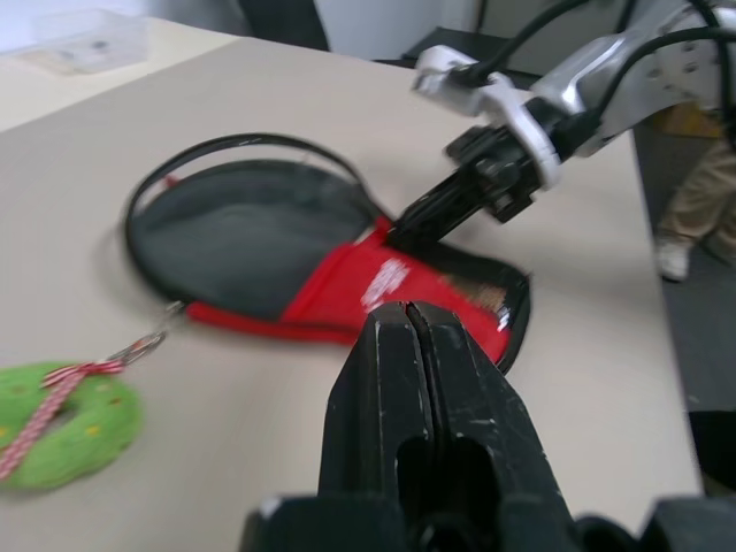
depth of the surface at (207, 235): 31.8 cm.
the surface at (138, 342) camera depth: 25.3 cm.
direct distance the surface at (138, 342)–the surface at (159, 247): 7.5 cm.
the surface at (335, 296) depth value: 27.3 cm.
